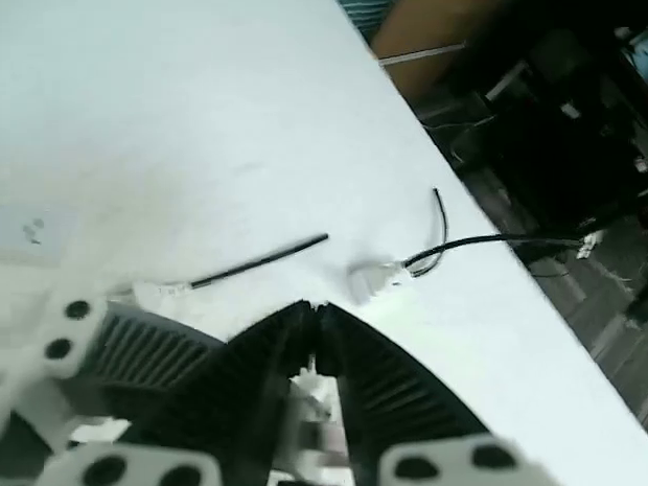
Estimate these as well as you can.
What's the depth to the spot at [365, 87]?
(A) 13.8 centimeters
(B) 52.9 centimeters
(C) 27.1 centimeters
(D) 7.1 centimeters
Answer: B
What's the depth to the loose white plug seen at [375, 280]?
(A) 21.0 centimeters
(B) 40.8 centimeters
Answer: B
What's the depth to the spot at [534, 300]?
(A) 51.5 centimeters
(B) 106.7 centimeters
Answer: A
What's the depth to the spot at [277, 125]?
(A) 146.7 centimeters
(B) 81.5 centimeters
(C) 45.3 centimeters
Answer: C
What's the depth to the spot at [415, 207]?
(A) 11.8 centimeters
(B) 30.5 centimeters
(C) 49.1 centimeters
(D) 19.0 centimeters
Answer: C
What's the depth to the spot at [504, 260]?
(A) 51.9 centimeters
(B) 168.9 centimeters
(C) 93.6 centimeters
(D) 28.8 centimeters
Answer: A
